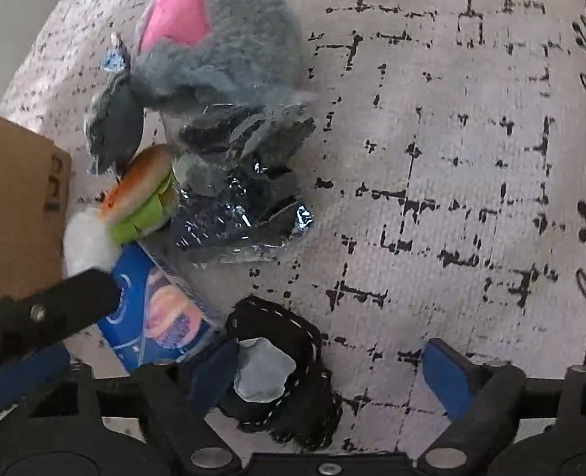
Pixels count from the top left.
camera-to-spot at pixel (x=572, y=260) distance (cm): 13
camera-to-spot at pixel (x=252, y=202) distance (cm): 15
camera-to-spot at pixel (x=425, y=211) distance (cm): 16
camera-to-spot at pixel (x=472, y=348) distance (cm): 13
